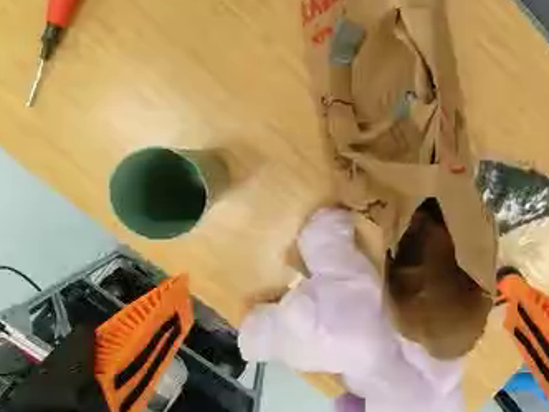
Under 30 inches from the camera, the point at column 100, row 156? yes
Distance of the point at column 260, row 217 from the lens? 22.3 inches
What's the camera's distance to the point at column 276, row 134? 21.5 inches
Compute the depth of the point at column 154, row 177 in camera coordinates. 19.0 inches
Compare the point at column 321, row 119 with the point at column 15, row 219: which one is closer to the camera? the point at column 321, row 119
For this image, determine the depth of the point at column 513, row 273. 21.6 inches
